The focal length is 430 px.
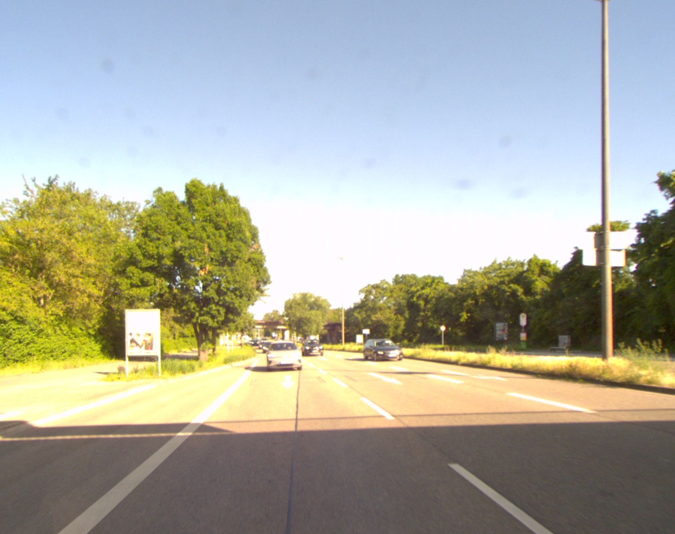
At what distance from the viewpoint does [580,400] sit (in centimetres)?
1000

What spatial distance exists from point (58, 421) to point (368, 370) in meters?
14.0

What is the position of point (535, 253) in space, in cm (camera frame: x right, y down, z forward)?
(2303, -112, 5502)

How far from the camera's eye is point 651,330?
117 ft

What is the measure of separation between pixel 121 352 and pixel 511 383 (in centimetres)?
2948

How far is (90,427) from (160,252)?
726 inches

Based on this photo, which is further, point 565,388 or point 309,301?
point 309,301

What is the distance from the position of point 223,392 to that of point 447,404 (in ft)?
24.8

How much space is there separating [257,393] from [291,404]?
2841 millimetres

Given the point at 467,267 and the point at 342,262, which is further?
the point at 467,267

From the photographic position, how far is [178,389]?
1482 centimetres

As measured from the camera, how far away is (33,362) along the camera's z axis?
1912 cm

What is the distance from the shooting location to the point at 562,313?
4635cm

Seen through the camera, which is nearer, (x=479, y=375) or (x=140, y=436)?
(x=140, y=436)

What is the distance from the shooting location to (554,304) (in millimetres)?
47190

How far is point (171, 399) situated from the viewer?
39.5 ft

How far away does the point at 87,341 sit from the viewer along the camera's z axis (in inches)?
1020

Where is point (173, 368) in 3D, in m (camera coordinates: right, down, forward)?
(-7.27, 4.39, 17.61)

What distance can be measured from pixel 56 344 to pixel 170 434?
19.3m

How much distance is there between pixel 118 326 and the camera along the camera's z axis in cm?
3092

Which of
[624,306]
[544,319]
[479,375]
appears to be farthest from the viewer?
[544,319]

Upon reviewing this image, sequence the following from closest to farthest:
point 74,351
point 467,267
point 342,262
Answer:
1. point 74,351
2. point 342,262
3. point 467,267

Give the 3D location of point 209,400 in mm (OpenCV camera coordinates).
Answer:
(-3778, 3852, 11700)
